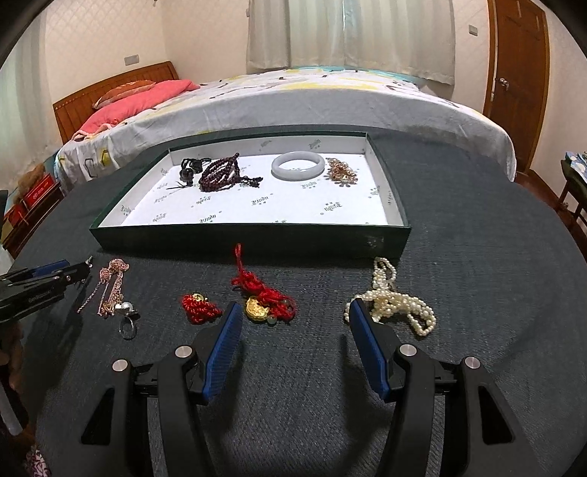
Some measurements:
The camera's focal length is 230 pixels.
How much distance separates the camera from point [427, 295]?
Seen from the camera, point [427, 295] lies at a depth of 146 mm.
What distance separates point [435, 289] from the camera?
Seen from the camera, point [435, 289] lies at a depth of 148 mm.
Do you think point [169, 123] or point [306, 408] is closer to the camera?
Of point [169, 123] and point [306, 408], the one in front from the camera's view is point [306, 408].
Can you tell me whether point [405, 71] or point [478, 222] is closer to the camera?
Comparing point [405, 71] and point [478, 222], the smaller distance from the camera belongs to point [478, 222].
From where this photo was taken, how far away is point [352, 132]?
Looking through the camera, point [352, 132] is about 297 mm away.
